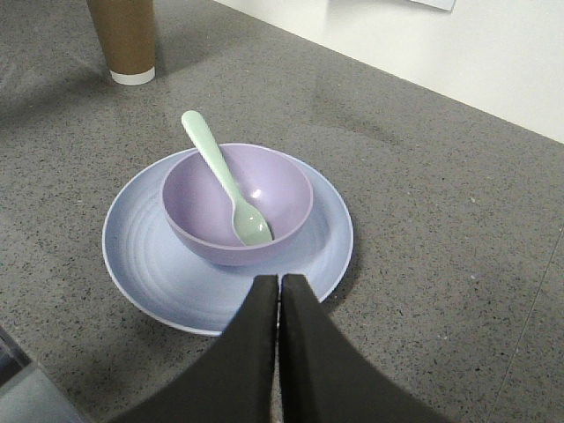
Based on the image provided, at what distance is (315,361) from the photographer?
76 millimetres

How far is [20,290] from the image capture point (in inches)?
13.94

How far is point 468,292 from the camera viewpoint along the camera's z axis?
0.390 m

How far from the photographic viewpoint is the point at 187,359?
325 millimetres

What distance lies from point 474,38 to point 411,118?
129 millimetres

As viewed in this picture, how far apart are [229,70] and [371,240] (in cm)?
35.0

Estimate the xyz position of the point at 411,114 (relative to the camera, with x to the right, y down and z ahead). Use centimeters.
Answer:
(17.5, -11.1, 59.6)

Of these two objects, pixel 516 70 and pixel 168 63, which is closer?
pixel 516 70

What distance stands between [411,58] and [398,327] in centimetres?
42.9

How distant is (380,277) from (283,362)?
0.307 meters

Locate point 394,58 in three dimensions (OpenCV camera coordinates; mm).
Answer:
(167, -206, 659)

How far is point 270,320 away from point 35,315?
0.318 meters

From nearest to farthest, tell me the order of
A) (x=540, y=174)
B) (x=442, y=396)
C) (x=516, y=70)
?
(x=442, y=396), (x=540, y=174), (x=516, y=70)

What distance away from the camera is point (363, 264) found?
0.401 meters

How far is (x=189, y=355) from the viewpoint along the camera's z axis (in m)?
0.327

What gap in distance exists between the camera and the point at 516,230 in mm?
453

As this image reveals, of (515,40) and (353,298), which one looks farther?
(515,40)

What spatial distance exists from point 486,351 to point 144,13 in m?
0.505

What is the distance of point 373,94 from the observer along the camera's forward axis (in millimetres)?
624

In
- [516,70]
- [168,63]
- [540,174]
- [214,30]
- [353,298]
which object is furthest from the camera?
[214,30]

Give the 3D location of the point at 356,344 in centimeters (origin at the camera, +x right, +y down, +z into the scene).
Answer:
(5.8, 11.6, 34.4)

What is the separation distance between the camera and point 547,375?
340mm

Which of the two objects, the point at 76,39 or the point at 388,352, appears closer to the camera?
the point at 388,352
